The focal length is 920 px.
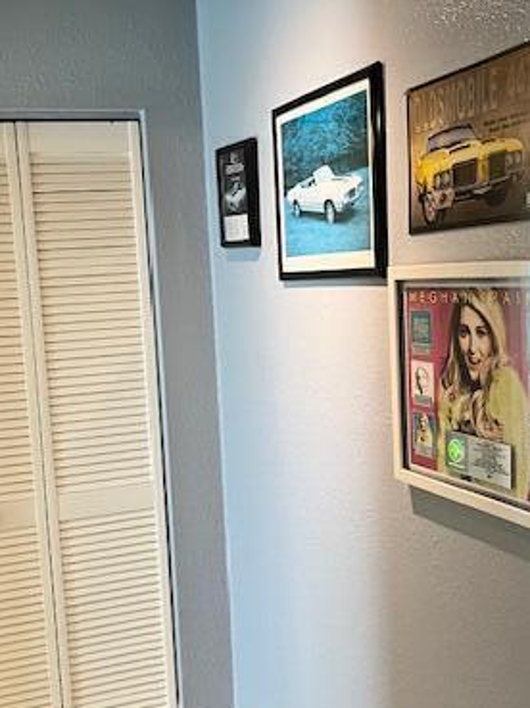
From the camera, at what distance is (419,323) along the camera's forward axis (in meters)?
1.83

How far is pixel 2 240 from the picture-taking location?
2.77 meters

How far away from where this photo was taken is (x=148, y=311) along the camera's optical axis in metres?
2.97

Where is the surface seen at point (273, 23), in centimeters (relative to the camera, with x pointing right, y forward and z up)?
(2, 242, 85)

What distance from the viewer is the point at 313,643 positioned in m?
2.49

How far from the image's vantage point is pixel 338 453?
226cm

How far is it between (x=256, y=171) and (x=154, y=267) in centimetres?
53

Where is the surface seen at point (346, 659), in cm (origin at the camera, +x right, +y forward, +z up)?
(21, 231, -78)

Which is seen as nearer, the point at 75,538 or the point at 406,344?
the point at 406,344

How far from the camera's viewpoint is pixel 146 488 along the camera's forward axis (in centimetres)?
301

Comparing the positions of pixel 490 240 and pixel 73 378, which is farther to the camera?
pixel 73 378

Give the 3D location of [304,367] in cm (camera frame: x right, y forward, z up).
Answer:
(10, 240, -4)

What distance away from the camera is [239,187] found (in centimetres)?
268

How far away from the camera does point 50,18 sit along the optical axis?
2748 mm

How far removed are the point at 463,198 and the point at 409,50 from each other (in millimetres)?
357

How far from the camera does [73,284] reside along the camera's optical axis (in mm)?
2873

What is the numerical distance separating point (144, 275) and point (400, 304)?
1262 millimetres

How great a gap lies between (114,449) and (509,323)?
1.70 m

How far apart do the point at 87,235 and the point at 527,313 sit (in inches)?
67.0

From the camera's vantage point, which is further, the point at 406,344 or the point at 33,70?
the point at 33,70

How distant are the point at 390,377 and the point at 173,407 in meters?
1.15
